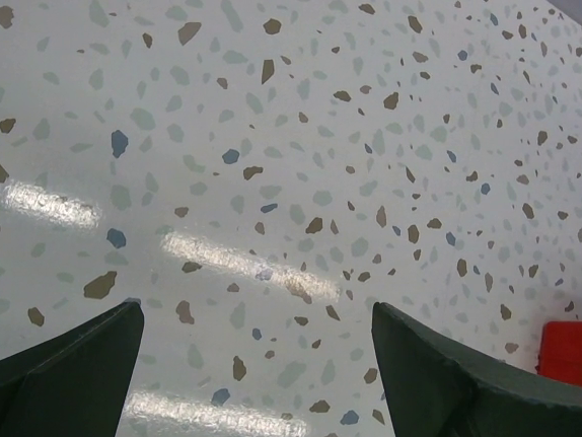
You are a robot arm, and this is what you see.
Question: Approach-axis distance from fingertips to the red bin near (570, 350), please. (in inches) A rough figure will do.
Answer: Roughly 4 inches.

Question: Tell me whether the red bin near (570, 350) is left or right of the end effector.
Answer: Right.

